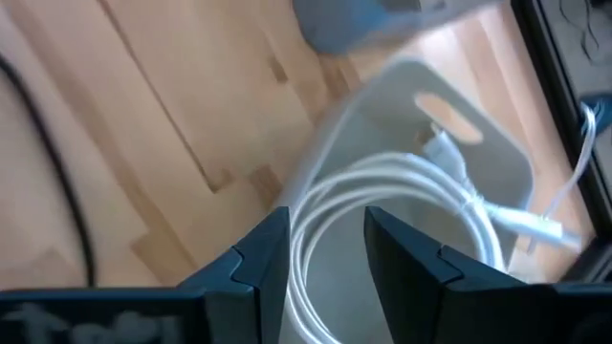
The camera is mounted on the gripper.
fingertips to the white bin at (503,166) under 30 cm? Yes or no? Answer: yes
